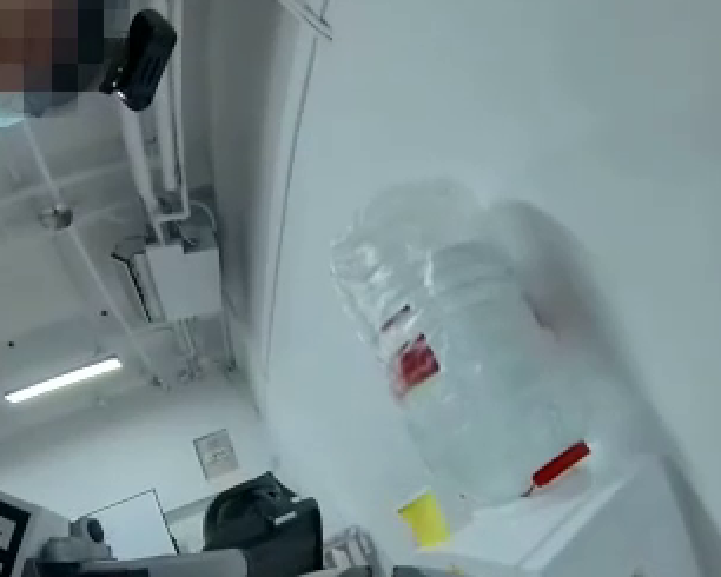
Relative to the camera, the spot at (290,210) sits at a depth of 1.6m.
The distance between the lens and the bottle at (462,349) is 0.4m.
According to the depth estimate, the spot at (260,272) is 2.3m from the camera.
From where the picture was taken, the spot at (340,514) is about 2.0m away.
